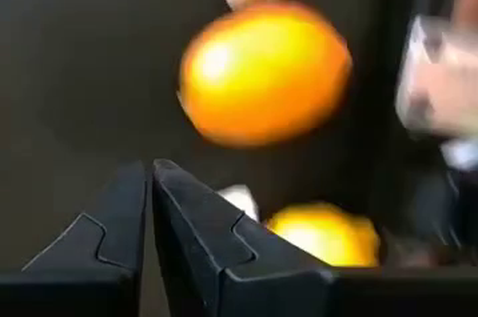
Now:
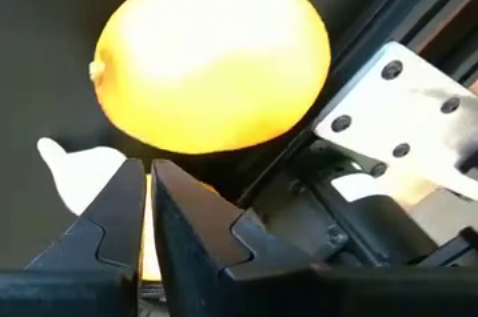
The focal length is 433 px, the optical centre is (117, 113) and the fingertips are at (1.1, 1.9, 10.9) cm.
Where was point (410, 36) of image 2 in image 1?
[437, 6]
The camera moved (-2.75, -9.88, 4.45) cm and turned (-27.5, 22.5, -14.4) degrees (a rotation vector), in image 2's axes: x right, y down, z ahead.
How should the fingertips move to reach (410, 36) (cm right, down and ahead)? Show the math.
Same point in image 1: (437, 6)
Lens distortion: small
Corrected for the turn = (437, 6) rotated by (27.5, -22.5, 14.4) degrees = (300, -139)
Disparity in y = -139 − 36 = -175 px
Pixels from centre = -139 − 113 = -252 px
Depth = (focal length × move down − pixels from centre × move ahead) ÷ disparity = (433 × (-9.88) − (-252) × 4.45) ÷ (-175) = (-4278.04 − (-1121.4)) ÷ (-175) = -3156.64 ÷ (-175) = 18.0 cm
Right of the camera ≈ 12.3 cm
Down from the camera ≈ -3.2 cm
Offset = (right, down, depth) − fingertips = (12.3, -3.2, 18.0) − (1.1, 1.9, 10.9) = (11.2, -5.1, 7.1) cm
Between the fingers? no
